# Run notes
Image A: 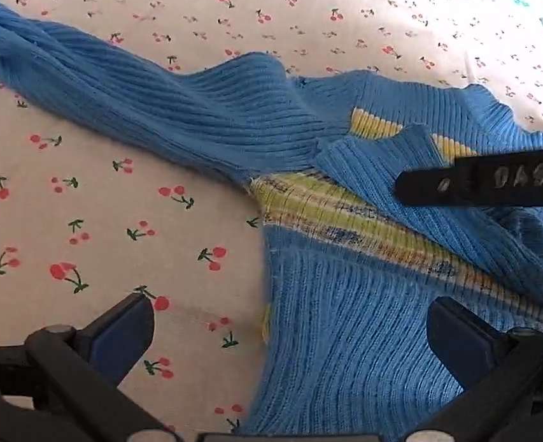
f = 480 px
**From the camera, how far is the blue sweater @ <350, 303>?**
Estimated at 7.1 inches.

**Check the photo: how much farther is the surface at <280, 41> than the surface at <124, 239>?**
6.6 inches.

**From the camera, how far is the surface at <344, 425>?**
The camera is 6.2 inches from the surface at <344, 425>.

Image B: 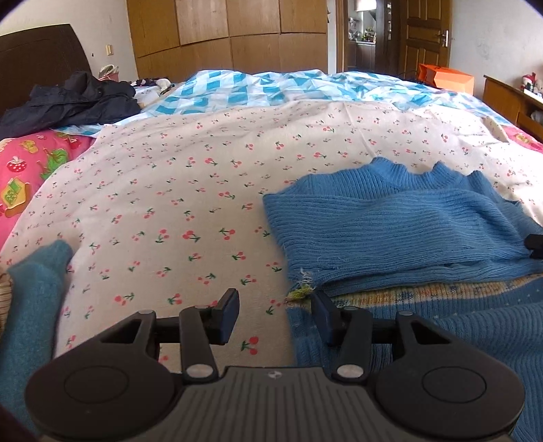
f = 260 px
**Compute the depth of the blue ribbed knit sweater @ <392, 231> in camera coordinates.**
It's roughly 7.9 inches from the lens.

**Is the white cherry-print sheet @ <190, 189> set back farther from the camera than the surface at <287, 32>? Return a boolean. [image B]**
false

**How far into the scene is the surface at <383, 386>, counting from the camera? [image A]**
Estimated at 6.7 inches.

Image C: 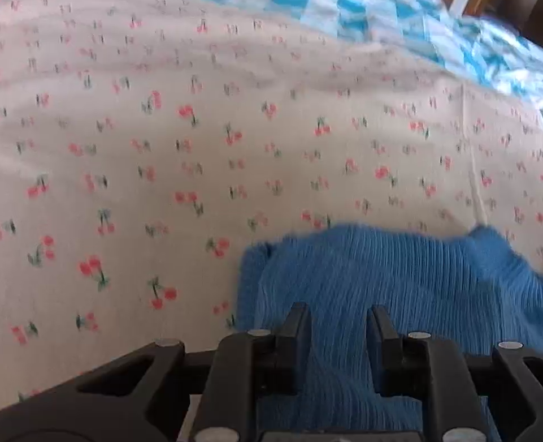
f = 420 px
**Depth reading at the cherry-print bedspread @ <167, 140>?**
Close to 10.9 inches.

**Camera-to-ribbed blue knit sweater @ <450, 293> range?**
Roughly 8.7 inches from the viewpoint.

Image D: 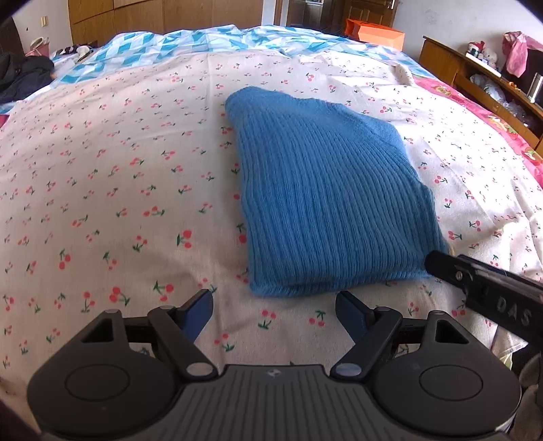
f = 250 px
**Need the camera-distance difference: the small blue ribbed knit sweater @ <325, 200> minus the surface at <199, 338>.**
Roughly 1.0 inches.

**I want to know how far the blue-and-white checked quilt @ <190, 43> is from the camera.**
About 21.7 inches from the camera.

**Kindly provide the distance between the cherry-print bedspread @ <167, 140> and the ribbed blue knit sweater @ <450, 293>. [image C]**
Estimated: 8.0 inches.

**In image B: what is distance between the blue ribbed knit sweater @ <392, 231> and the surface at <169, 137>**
It comes to 16.5 inches.

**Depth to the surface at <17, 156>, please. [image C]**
Depth: 8.8 inches.

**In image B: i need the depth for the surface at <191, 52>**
About 67.5 inches.

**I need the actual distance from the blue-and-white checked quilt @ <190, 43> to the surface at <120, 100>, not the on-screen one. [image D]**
Somewhere around 16.1 inches.

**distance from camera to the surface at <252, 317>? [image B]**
6.6 inches or so.

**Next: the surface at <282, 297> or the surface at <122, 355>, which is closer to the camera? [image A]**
The surface at <122, 355>, it seems.

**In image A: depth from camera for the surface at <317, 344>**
6.4 inches.

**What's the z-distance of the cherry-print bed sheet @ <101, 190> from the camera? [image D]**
8.0 inches from the camera.

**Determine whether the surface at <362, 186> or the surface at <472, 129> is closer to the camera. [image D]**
That's the surface at <362, 186>.

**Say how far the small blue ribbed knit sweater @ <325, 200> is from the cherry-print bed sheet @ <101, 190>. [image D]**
It comes to 8.2 inches.

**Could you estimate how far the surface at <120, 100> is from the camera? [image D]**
Close to 12.5 inches.

